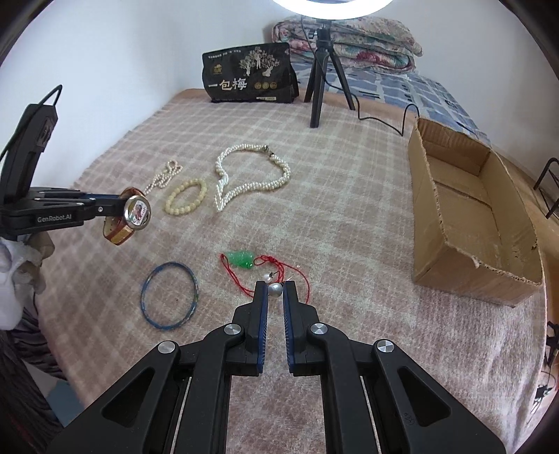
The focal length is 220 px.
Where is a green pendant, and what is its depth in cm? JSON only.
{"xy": [243, 259], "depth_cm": 19.8}
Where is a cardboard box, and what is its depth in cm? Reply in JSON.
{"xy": [458, 241], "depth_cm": 17.7}
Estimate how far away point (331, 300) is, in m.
0.169
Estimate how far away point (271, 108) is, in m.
0.407
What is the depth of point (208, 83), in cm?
43.6
